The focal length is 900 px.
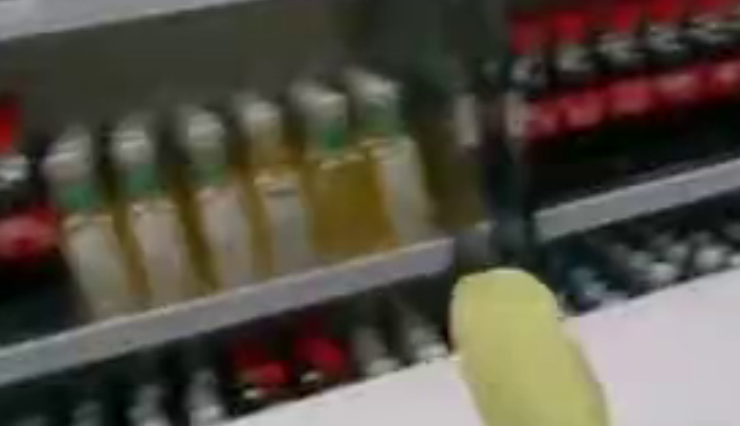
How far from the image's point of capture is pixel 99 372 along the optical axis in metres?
1.27

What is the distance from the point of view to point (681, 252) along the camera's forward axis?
1.28m

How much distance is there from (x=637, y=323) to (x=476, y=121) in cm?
45.0

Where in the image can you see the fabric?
(528, 405)

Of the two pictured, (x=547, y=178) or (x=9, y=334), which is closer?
(x=9, y=334)

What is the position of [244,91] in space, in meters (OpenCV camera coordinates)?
(-0.173, -0.172, 1.362)

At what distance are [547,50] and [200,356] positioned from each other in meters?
0.62

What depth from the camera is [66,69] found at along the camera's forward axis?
130.4 centimetres

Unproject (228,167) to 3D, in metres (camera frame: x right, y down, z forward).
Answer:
(-0.160, -0.050, 1.103)

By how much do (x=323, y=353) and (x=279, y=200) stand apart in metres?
0.20

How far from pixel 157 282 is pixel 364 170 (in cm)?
27.5

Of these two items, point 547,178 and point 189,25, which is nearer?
point 547,178

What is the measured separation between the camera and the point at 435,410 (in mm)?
553

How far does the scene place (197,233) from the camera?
1.11m

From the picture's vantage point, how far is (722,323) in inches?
23.29

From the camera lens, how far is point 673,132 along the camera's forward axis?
47.84 inches

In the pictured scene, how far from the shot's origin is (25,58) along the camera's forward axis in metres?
1.29

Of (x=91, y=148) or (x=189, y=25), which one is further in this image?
(x=189, y=25)
